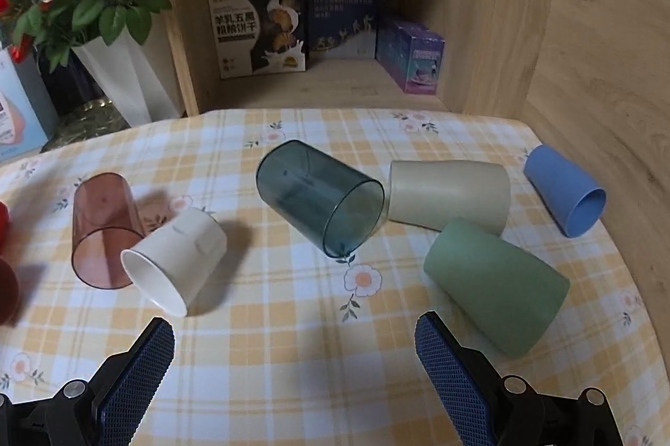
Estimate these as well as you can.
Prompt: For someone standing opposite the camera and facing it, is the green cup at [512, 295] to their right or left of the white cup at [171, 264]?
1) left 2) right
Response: 1

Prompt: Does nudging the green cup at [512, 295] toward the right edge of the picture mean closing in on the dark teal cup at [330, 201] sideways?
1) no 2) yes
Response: 1

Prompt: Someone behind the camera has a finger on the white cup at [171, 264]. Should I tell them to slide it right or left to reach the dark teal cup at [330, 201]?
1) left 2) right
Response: 2

